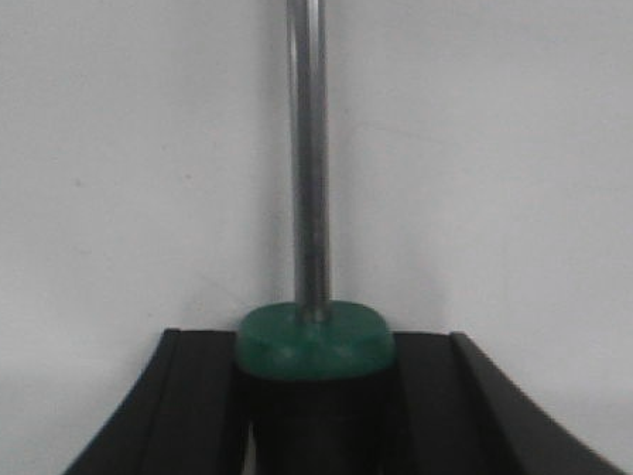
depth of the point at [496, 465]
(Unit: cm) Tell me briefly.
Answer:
Maybe 8.5 cm.
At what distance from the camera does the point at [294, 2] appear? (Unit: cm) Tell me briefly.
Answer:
10.1 cm or so.
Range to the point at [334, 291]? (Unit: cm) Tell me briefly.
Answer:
Maybe 12.8 cm.
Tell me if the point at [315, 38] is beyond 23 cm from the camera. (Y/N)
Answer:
N.
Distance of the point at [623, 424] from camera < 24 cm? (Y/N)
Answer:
Y.
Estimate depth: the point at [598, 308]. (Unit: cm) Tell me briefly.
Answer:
Estimated at 13.3 cm.
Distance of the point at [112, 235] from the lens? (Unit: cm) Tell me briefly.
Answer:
That's 12.3 cm.
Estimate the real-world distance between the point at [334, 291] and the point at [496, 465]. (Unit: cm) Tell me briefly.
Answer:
Just about 5.0 cm.
